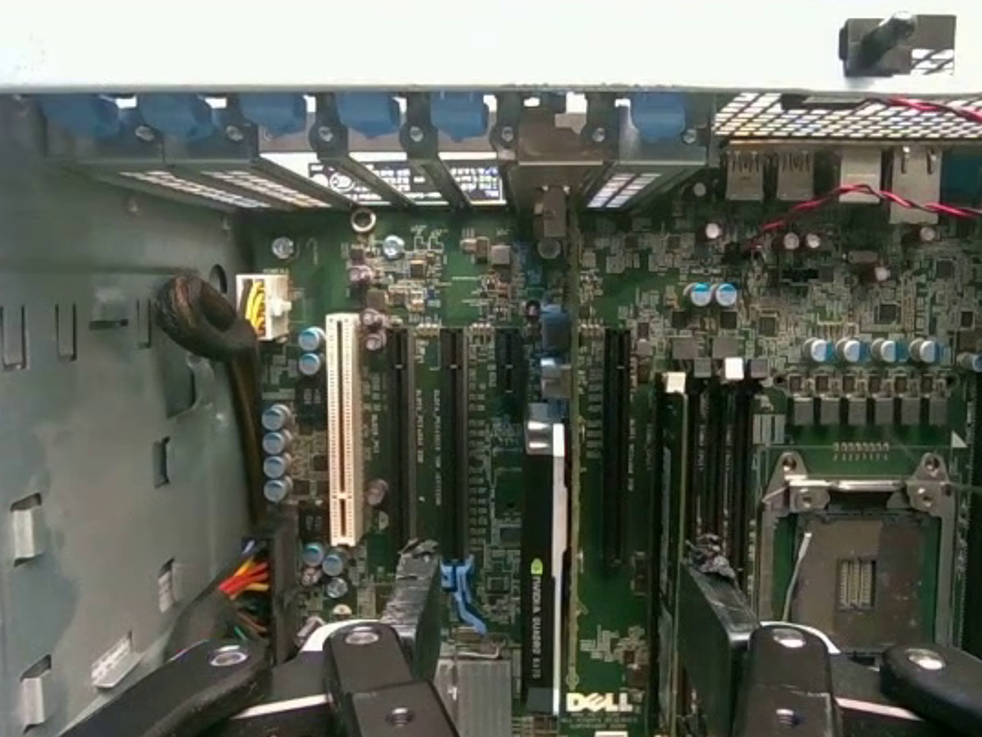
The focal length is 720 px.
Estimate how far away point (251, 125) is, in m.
0.161
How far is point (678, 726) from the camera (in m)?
0.281
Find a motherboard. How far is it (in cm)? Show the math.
Location: (607, 395)
Edges: (268, 496), (976, 447)
Span in the image = sqrt((976 - 268)^2 + (496 - 447)^2) = 710 px
True span: about 27.3 cm
Distance from the camera = focal length * true span / span in the image = 720 * 27.3 / 710 = 27.7 cm
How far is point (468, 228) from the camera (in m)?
0.271
